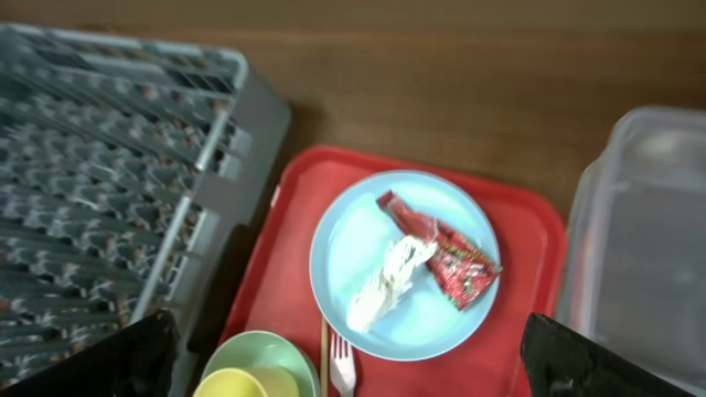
Q: if the hand moves 10 cm straight ahead, does it still fall short of the white fork
Write 1 for yes and 0 for no.
A: 1
Q: The pale blue plate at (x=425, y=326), left or right of the fingertips, and how much, in cm?
A: Right by 7.1 cm
Q: Which way, and how far, should the hand shift sideways to be centered on the light green bowl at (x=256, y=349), in cm?
A: Left by 9.5 cm
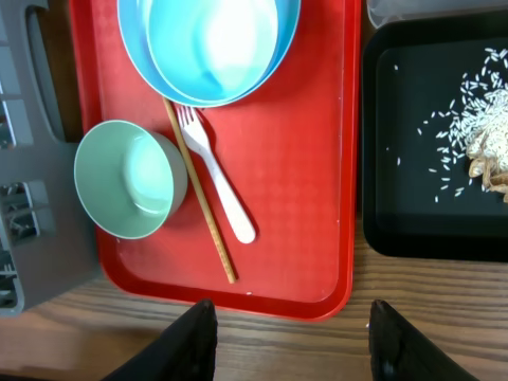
Q: if the hand moves 10 cm straight ahead, does it still fall short of the light green bowl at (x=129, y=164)
Write 1 for yes and 0 for no.
A: 1
Q: The white fork, left or right of the fingertips, and how much, in cm?
A: Left by 10.0 cm
Q: Which way, and how far, should the hand shift sideways to be centered on the light green bowl, in cm?
A: Left by 18.3 cm
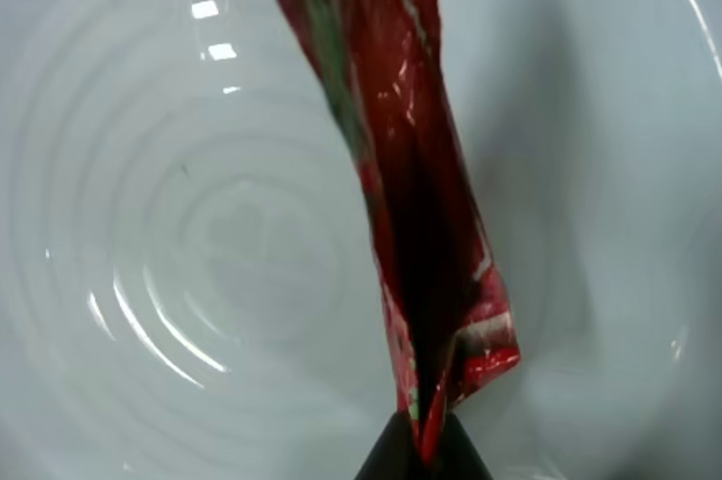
Q: The plate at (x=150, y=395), left or right of the fingertips, and how much, in cm?
A: Left by 5.3 cm
